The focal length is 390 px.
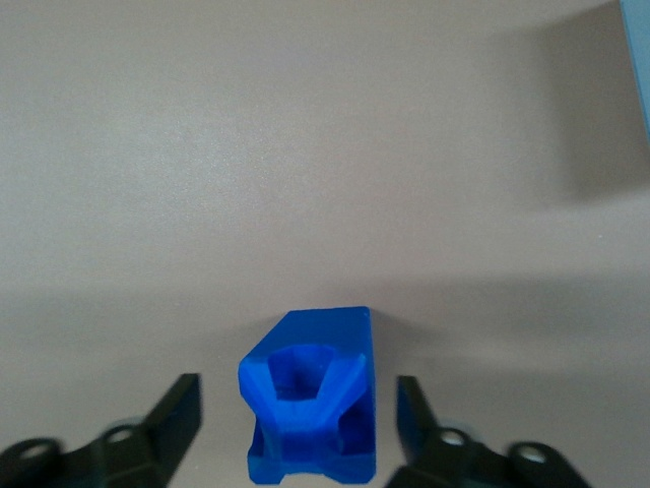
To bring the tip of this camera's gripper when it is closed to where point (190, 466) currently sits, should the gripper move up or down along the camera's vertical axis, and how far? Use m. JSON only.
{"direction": "down", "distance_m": 0.075}

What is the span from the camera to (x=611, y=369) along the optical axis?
199mm

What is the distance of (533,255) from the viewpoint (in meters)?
0.200

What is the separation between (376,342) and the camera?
0.210 metres

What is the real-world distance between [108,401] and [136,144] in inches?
5.88

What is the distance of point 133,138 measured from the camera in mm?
218

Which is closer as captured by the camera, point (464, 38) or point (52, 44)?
point (464, 38)

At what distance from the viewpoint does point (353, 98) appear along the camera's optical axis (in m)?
0.205

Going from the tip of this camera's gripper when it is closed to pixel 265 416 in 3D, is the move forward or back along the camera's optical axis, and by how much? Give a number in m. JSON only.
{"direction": "back", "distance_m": 0.029}

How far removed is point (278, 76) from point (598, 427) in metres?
0.249

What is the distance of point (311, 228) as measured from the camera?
211mm

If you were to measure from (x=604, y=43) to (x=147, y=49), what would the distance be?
0.238 meters

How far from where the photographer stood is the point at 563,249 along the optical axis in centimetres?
19.8

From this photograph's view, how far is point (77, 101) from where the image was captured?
22.0 cm

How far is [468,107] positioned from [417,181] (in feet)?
0.149

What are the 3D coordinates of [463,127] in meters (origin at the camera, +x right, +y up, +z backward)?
(0.069, 0.060, -0.200)

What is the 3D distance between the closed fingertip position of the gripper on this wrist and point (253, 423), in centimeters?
8.7

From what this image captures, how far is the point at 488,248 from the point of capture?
0.663 feet

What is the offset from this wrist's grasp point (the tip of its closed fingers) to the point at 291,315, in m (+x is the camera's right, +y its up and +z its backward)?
(-0.010, 0.017, -0.048)

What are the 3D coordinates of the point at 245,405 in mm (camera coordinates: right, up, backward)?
(-47, -90, -219)

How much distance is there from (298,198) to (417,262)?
0.237 feet

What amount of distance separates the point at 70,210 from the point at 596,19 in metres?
0.297

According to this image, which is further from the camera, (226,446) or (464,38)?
(226,446)

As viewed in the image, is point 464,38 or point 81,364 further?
point 81,364

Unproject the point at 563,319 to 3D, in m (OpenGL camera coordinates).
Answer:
(0.120, -0.039, -0.200)
